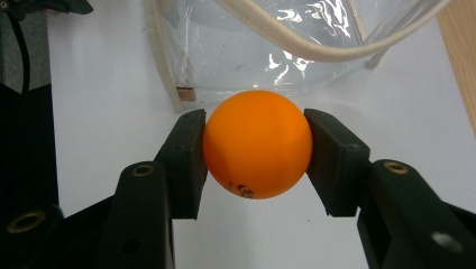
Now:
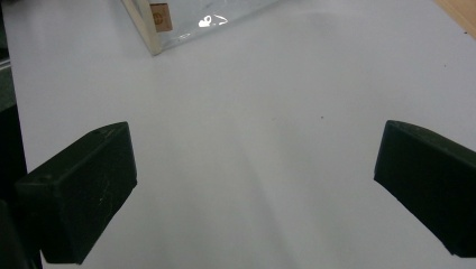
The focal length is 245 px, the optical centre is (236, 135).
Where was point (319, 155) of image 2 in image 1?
[293, 253]
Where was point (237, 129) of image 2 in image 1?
[232, 209]
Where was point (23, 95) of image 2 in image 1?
[60, 121]
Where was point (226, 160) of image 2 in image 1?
[215, 234]
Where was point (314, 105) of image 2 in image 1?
[306, 206]
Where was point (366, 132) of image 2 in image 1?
[342, 245]
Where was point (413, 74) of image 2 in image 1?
hidden
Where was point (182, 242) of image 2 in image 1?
out of view
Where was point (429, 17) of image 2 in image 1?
[456, 143]
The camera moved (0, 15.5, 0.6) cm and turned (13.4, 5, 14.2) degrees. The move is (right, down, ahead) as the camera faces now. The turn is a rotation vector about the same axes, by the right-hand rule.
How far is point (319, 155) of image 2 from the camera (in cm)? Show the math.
Same point in image 1: (293, 253)
Lens distortion: small
Without the rotation = (293, 253) rotated by (-13.4, -5, -14.2) degrees = (316, 311)
Shift in y = 311 − 155 = 156 px
Pixels from centre = 311 − 135 = 176 px
Depth = (focal length × move down − pixels from centre × move ahead) ÷ shift = (245 × 15.5 − 176 × 0.6) ÷ 156 = (3797.5 − 105.6) ÷ 156 = 3691.9 ÷ 156 = 23.7 cm
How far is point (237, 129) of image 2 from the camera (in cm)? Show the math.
Same point in image 1: (232, 209)
Lens distortion: small
Without the rotation = (232, 209) rotated by (-13.4, -5, -14.2) degrees = (237, 279)
Shift in y = 279 − 129 = 150 px
Pixels from centre = 279 − 135 = 144 px
Depth = (focal length × move down − pixels from centre × move ahead) ÷ shift = (245 × 15.5 − 144 × 0.6) ÷ 150 = (3797.5 − 86.4) ÷ 150 = 3711.1 ÷ 150 = 24.7 cm
